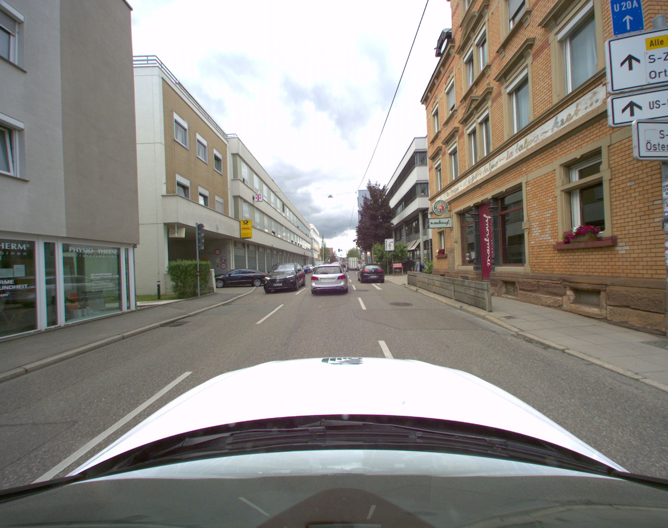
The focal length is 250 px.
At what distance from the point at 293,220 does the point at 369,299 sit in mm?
43010

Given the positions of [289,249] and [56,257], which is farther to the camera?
[289,249]

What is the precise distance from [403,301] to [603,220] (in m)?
5.79

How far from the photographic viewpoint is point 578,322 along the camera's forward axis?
5456 millimetres

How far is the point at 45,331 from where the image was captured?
618 cm

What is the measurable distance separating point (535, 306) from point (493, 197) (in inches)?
172

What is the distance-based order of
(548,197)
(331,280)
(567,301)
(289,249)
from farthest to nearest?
(289,249), (331,280), (548,197), (567,301)

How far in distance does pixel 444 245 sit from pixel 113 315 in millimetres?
14744

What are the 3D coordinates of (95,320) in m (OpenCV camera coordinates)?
(-7.23, 1.70, 7.42)

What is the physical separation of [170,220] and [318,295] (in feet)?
32.4

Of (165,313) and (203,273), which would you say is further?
(203,273)

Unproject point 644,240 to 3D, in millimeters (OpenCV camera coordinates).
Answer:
(5817, -416, 4752)

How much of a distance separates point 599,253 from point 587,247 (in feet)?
0.91

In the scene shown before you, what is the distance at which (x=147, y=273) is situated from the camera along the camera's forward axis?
14.4 m

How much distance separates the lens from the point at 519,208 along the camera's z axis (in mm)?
8300

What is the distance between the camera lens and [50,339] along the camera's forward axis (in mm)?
5706

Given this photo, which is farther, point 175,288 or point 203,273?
point 175,288

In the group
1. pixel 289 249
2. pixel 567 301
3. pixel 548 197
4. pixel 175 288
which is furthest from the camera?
pixel 289 249

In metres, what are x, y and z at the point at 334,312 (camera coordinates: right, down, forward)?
(-0.13, 1.52, 7.80)

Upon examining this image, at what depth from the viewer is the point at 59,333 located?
20.4 ft

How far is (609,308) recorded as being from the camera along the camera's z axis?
5.30 m

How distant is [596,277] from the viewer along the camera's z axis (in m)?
5.59

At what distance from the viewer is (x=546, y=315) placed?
6101 mm
